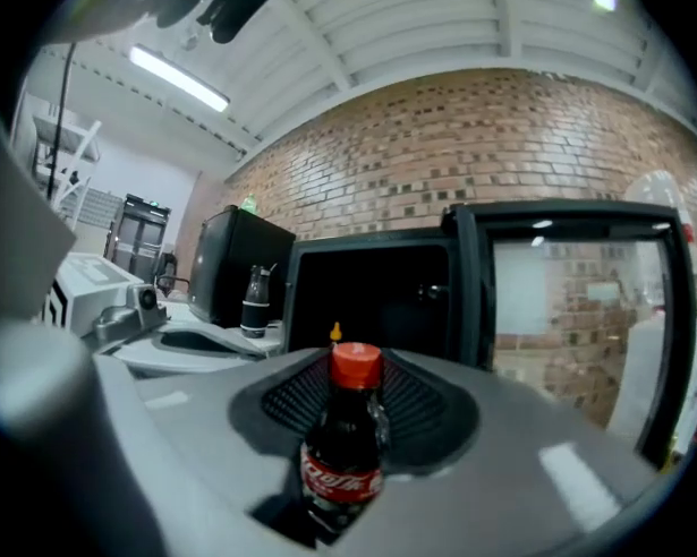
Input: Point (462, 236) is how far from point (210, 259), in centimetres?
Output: 83.6 centimetres
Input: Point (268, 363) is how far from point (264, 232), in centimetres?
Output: 77.6 centimetres
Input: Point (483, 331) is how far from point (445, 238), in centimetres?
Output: 14.6 centimetres
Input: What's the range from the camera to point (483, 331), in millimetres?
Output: 149 millimetres
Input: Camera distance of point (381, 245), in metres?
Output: 0.291 metres
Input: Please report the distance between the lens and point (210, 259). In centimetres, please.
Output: 60.7 centimetres
